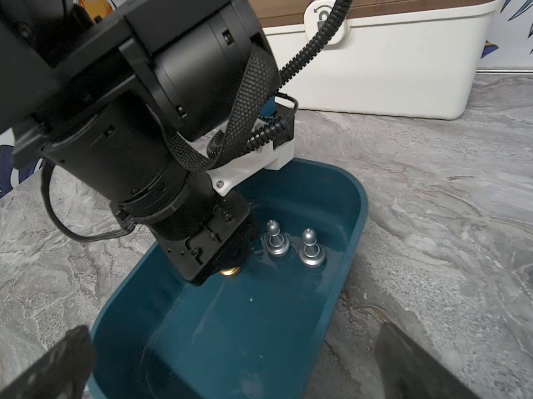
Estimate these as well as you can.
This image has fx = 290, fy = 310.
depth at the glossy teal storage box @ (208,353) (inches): 9.9
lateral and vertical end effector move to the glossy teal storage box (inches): left: 1.1, then down: 6.0
